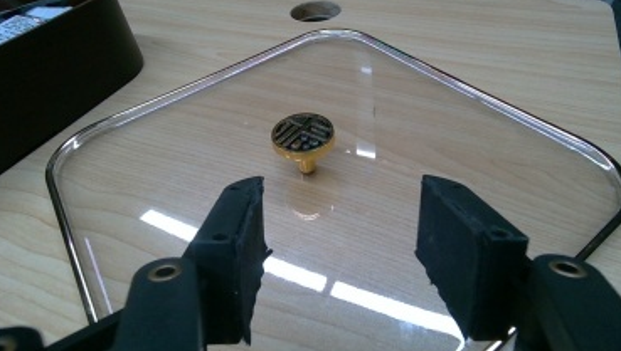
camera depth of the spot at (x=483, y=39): 29.6 centimeters
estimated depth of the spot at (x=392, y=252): 16.9 centimeters
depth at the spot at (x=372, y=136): 22.5 centimeters
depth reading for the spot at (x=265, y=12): 36.9 centimeters
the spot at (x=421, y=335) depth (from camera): 14.3 centimeters
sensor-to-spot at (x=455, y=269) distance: 8.0 centimeters
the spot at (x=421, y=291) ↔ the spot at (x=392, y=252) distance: 2.2 centimeters
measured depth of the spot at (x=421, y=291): 15.5 centimeters
